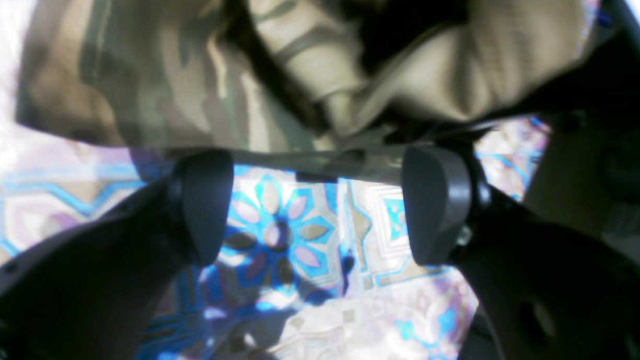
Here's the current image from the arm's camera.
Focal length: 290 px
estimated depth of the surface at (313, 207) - 18 cm
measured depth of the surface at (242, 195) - 17 cm
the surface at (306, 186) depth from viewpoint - 18 cm
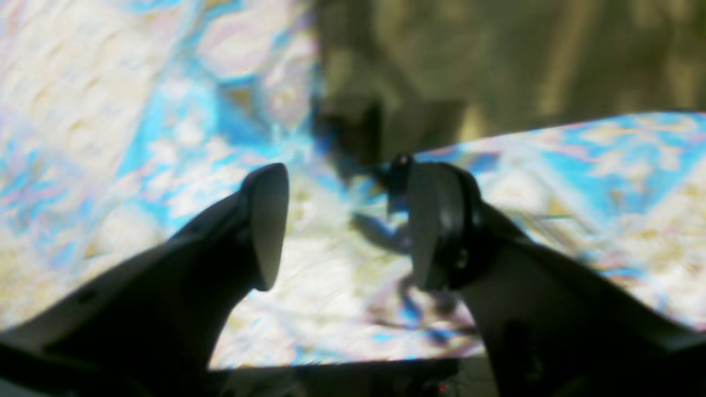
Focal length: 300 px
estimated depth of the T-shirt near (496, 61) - 15 cm
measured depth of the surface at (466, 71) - 15 cm
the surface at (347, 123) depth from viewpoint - 17 cm
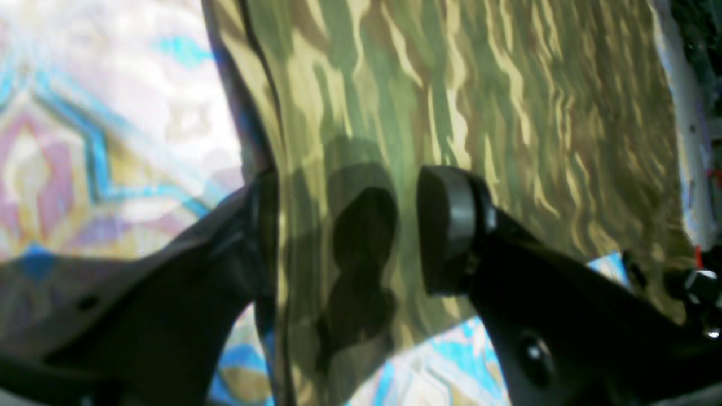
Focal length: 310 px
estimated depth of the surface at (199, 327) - 7 cm
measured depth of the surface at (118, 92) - 9 cm
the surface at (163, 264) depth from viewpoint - 6 cm
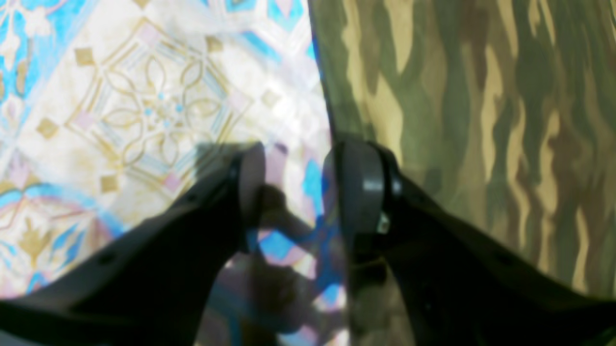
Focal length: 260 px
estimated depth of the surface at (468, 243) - 6 cm
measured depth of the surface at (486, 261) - 6 cm
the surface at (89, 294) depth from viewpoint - 5 cm
